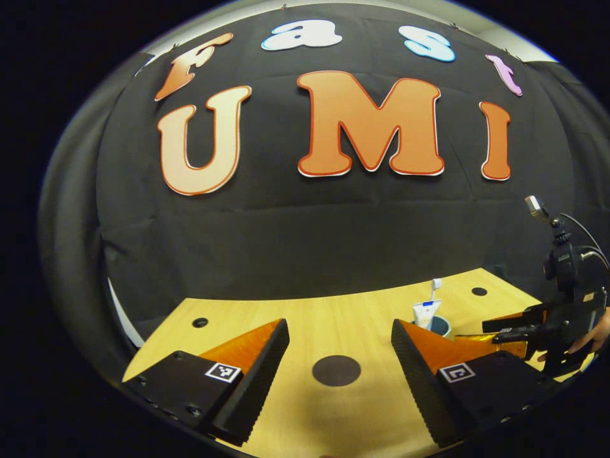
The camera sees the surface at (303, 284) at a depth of 59.5 cm.
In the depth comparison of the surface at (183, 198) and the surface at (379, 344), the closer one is the surface at (379, 344).
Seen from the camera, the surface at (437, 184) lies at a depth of 46.9 cm.
